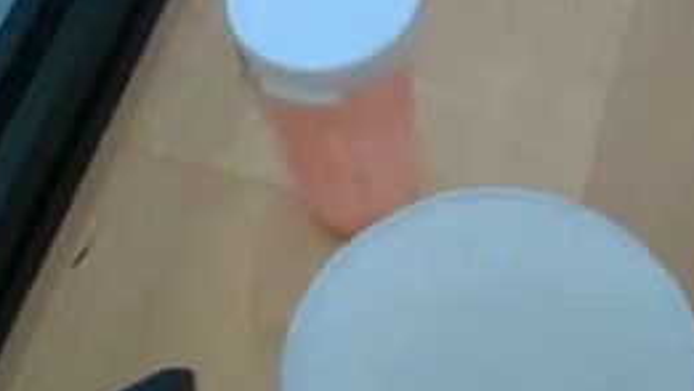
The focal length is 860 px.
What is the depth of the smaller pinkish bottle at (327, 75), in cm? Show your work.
True size: about 2.3 cm
Edge pixels: (251, 75), (413, 75)
Size in pixels = 413 - 251 = 162 px
Depth = focal length * true size / size in pixels = 860 * 2.3 / 162 = 12.2 cm
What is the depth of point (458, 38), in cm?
18.2
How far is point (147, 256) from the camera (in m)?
0.170
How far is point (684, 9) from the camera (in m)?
0.179
